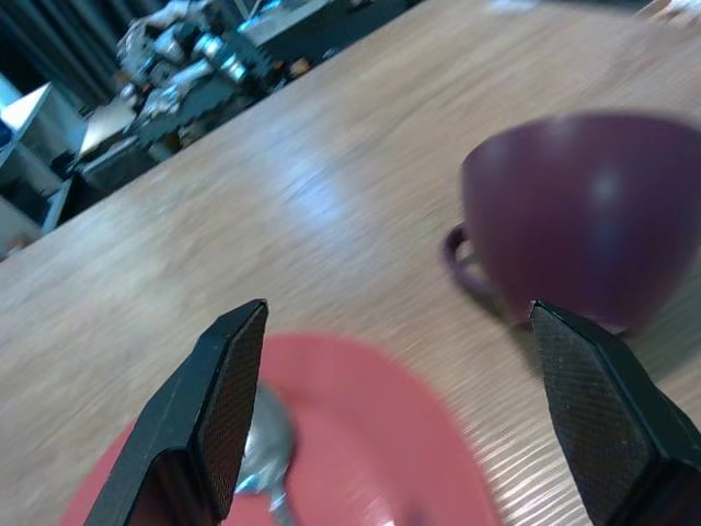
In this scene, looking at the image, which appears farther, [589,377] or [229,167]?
[229,167]

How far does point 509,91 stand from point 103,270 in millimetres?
362

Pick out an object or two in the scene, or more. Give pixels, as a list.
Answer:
- dark purple cup (575, 214)

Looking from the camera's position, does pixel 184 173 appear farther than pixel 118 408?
Yes

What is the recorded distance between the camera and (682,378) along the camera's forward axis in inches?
5.83

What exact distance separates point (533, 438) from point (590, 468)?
0.08 metres

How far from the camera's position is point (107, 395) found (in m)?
0.27

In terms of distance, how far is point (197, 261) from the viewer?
329 mm

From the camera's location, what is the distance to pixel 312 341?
0.20 meters

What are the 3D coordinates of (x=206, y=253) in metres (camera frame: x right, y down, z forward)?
(-0.110, -0.003, 0.331)

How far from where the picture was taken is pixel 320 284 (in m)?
0.25

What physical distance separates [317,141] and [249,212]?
88mm

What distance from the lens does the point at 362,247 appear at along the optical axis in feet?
0.85

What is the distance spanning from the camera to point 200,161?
458 mm

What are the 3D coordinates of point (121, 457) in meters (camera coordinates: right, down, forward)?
(-0.033, 0.029, 0.063)

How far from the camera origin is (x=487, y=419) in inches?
6.44

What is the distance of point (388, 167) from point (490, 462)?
206mm

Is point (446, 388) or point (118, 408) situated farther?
point (118, 408)
